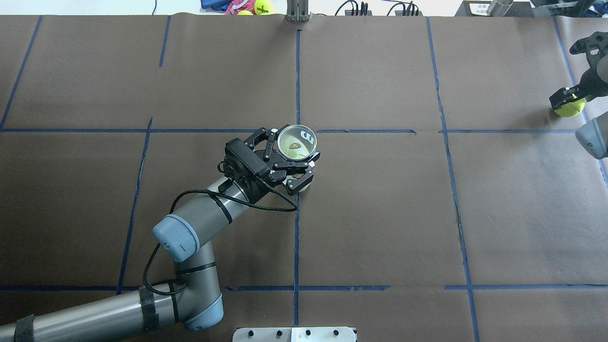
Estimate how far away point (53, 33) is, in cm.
101.0
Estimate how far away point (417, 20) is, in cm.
103.5
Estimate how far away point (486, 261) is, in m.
0.786
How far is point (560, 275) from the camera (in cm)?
77.1
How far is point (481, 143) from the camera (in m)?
0.890
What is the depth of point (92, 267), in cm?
76.7
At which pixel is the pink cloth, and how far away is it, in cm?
(250, 6), 114.6 cm
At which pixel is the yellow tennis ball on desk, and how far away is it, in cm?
(261, 7), 112.3 cm
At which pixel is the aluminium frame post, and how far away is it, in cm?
(297, 11), 99.4 cm
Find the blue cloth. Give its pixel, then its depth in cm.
(223, 4), 116.8 cm
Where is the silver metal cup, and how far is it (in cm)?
(497, 8), 107.5 cm
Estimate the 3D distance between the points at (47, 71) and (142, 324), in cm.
81.6
